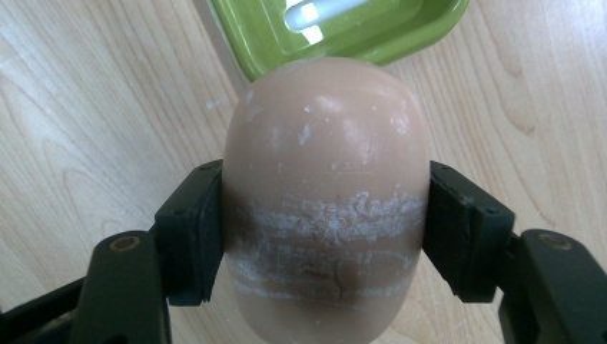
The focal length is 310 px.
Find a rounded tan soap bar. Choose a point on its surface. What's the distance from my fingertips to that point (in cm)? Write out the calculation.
Where the fingertips would meet: pixel (327, 189), depth ≈ 11.2 cm
Rounded tan soap bar: pixel (325, 182), depth ≈ 6.6 cm
Forward = object depth − fingertip depth = 6.6 − 11.2 = -4.6 cm
Right of the fingertips ≈ -0.4 cm
Down from the fingertips ≈ -0.4 cm
Distance = √(forward² + right² + down²) = √((-4.6)² + (-0.4)² + (-0.4)²) = 4.6 cm
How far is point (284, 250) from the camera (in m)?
0.071
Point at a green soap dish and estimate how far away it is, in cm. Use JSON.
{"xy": [284, 32], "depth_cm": 13.8}
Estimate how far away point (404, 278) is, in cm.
7.7
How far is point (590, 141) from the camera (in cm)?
17.2
